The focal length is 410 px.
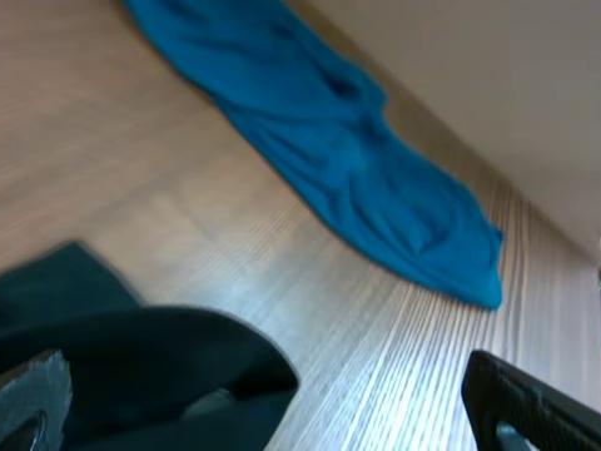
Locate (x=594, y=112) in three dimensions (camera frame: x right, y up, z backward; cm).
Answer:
(39.6, 15.4, -57.7)

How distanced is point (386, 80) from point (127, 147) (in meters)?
0.46

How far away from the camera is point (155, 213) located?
0.976ft

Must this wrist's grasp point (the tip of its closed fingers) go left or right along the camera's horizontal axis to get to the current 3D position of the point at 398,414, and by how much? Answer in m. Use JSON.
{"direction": "right", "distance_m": 0.083}

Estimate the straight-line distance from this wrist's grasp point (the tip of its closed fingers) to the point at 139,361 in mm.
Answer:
130

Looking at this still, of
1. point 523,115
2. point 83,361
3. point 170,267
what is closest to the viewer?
point 83,361

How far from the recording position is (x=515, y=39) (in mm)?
575

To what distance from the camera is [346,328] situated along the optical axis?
33.5cm

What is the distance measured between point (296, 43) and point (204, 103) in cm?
17.2

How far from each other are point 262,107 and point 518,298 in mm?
371

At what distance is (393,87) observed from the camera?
0.65 meters

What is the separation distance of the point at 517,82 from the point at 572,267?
11.09 inches

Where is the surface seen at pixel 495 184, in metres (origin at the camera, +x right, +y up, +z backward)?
(0.295, 0.062, -0.640)

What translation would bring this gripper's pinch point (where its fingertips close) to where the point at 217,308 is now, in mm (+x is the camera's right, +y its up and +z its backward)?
(-51, -25, -188)

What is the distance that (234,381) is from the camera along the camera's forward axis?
22.0cm

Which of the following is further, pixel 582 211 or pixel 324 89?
pixel 582 211

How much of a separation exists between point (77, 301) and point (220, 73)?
0.27m

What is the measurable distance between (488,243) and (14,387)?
0.47 m

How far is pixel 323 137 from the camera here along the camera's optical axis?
1.377ft

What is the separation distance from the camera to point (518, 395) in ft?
0.26

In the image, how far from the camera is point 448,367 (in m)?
0.37

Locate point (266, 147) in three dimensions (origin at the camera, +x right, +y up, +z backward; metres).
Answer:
(-0.034, 0.076, -0.392)

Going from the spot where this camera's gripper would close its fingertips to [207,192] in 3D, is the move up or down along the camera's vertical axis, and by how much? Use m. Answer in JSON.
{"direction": "up", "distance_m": 0.062}

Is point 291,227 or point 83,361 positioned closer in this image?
point 83,361

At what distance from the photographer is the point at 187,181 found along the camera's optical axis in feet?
1.08

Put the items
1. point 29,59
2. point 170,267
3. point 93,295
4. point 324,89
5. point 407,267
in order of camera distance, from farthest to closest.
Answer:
1. point 324,89
2. point 407,267
3. point 29,59
4. point 170,267
5. point 93,295

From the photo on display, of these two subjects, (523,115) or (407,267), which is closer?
(407,267)
